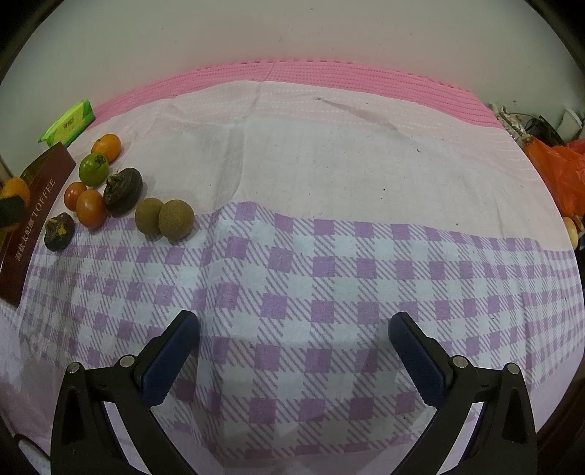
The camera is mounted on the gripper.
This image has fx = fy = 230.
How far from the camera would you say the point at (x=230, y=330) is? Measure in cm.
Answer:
10.2 centimetres
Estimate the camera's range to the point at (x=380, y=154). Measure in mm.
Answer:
172 millimetres
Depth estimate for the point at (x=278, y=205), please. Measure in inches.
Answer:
5.7 inches
